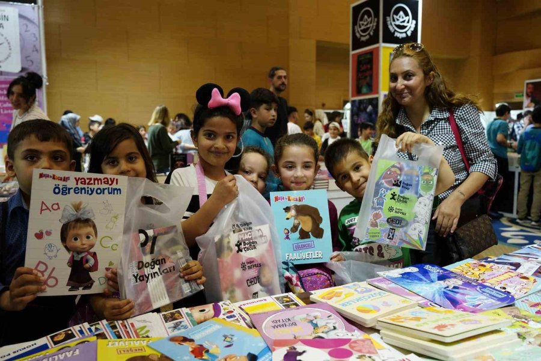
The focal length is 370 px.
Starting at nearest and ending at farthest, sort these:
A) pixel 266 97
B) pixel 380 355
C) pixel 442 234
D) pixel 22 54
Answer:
pixel 380 355
pixel 442 234
pixel 266 97
pixel 22 54

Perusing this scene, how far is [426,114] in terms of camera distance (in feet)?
5.92

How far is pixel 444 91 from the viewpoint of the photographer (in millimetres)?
1749

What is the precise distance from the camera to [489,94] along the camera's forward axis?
1206cm

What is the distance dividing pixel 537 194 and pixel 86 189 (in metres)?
6.02

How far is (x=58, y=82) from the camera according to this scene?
7.55 meters

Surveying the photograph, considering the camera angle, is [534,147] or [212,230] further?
[534,147]

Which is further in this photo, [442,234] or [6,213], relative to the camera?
[442,234]

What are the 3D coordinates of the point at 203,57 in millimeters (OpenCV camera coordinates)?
(-1551, -2844, 8617)

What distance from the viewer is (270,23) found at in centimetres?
920

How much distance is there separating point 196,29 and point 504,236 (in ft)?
23.9

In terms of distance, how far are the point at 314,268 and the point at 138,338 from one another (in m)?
0.73

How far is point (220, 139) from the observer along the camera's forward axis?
1549 millimetres

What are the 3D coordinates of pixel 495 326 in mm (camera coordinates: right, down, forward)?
(534, 346, 884)

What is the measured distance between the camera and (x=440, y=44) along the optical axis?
38.4ft

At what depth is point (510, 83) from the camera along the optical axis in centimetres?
1159

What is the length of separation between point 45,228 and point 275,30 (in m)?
9.13

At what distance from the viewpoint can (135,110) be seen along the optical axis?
322 inches

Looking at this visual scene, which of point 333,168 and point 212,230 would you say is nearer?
point 212,230

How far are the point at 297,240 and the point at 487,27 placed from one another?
538 inches

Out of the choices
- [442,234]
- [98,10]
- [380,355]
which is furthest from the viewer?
[98,10]

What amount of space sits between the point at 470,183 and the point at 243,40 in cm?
824

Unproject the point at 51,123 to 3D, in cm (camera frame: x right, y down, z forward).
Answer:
(-80, -21, 136)
